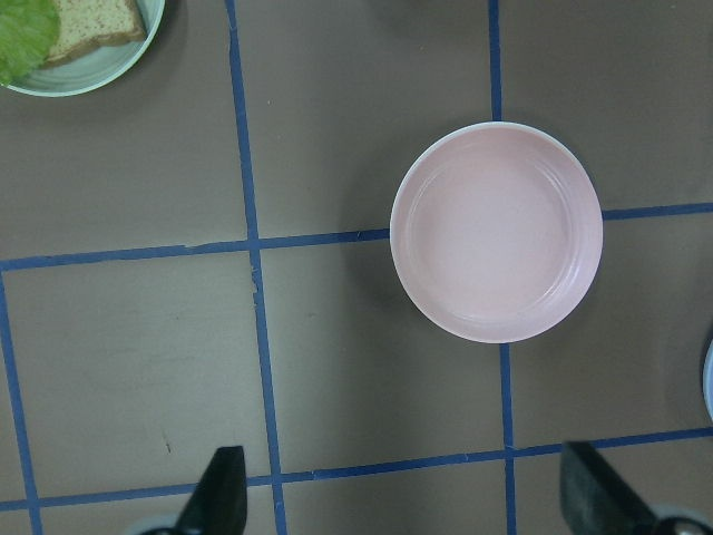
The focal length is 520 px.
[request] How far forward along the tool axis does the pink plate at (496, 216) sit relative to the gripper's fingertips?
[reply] 356 mm
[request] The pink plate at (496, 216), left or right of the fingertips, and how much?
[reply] Right by 122 mm
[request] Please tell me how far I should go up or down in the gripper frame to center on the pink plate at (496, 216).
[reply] Up by 72 mm
